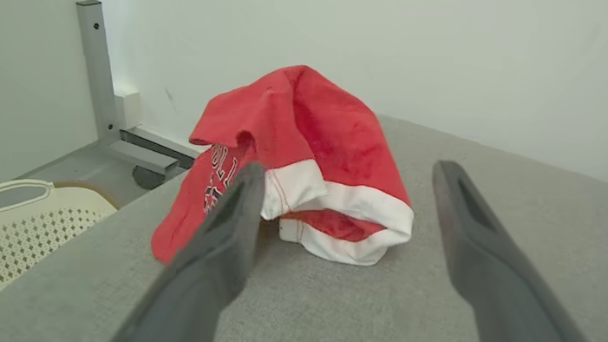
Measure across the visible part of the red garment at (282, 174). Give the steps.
Physical size ≈ 12.2 cm
Edge pixels: (282, 239), (283, 69)
Apparent size = √((283 − 282)² + (239 − 69)²) = 170 px
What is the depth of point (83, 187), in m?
0.737
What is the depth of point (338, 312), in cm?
26.6
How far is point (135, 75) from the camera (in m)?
0.973
